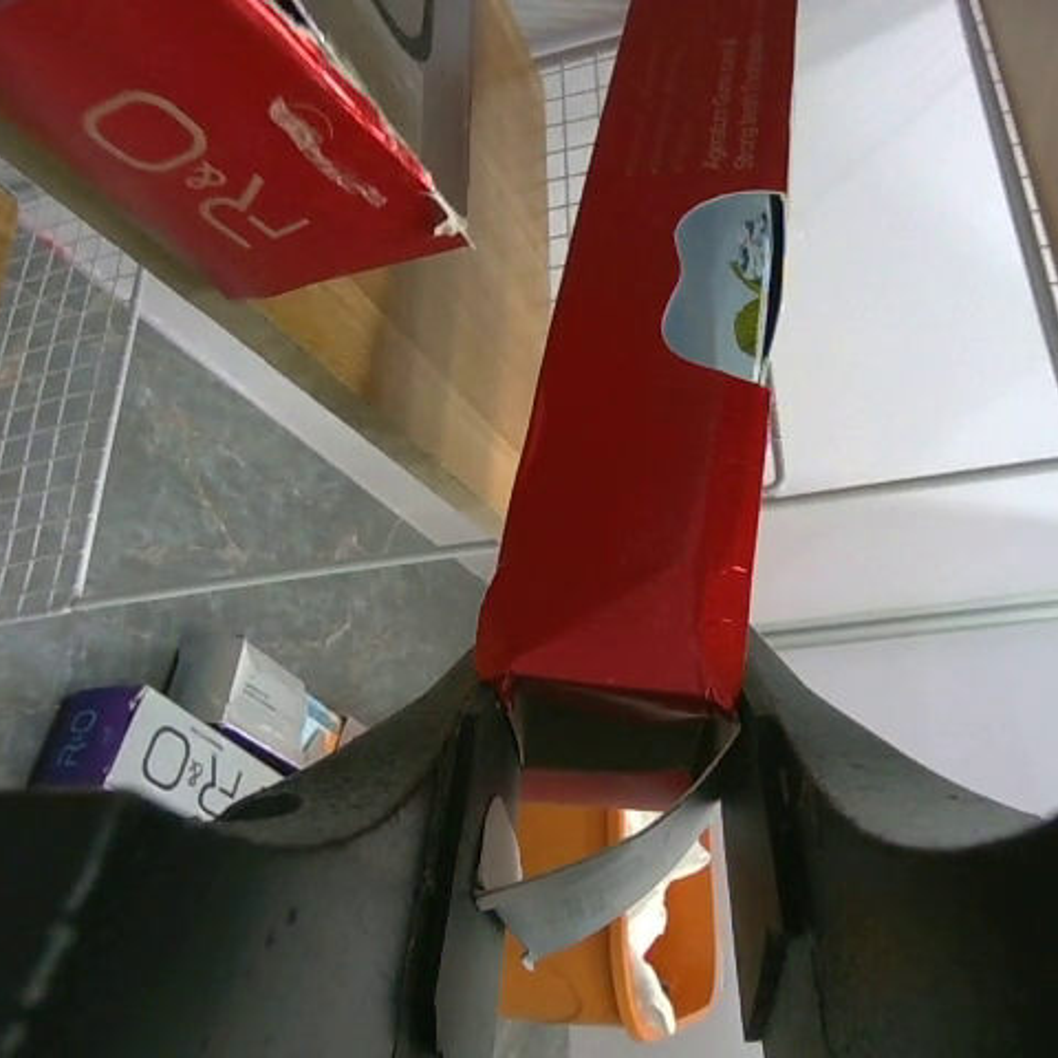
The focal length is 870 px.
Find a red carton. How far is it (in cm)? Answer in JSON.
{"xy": [620, 594], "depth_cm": 11.6}
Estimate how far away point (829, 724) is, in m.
0.097
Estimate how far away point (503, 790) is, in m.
0.115
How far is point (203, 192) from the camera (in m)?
0.097
